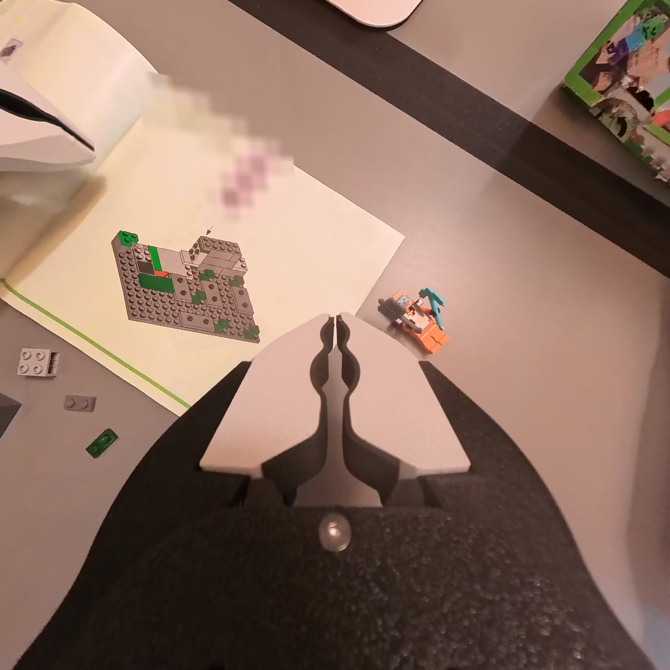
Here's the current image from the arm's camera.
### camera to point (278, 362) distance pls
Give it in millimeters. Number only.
96

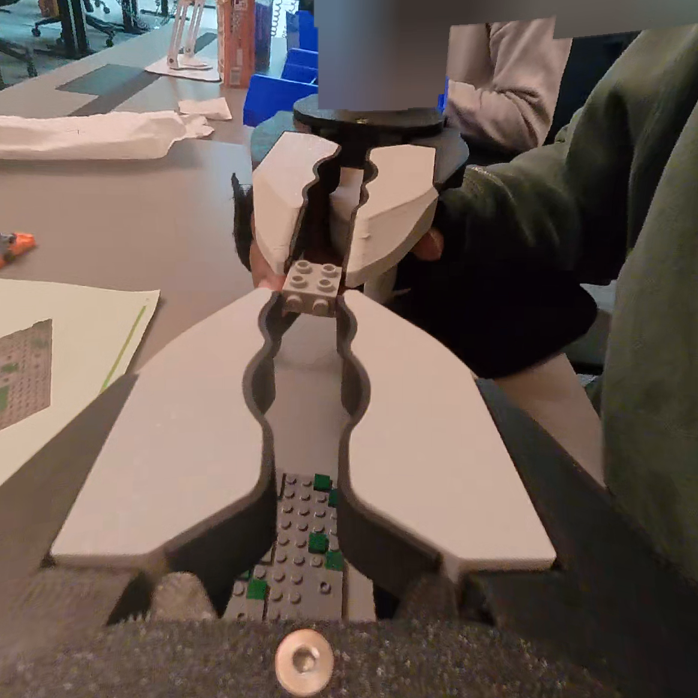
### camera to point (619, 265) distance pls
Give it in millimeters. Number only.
378

